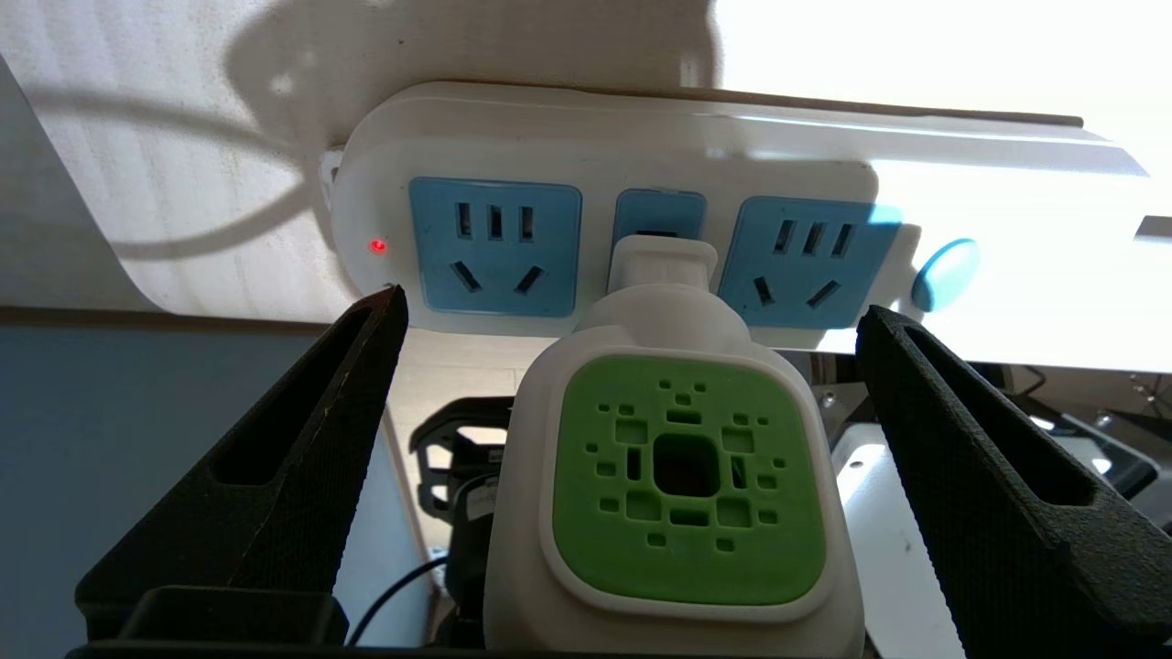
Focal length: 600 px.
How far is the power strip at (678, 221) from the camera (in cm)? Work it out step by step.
Actual size ≈ 17.0 cm
Endpoints: (332, 199), (1126, 250)
Apparent size = sqrt((1126 - 332)^2 + (250 - 199)^2) = 796 px
Depth = focal length * actual size / apparent size = 600 * 17.0 / 796 = 12.8 cm
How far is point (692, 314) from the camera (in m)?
0.10
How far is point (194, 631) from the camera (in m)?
0.06
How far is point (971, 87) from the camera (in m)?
0.13
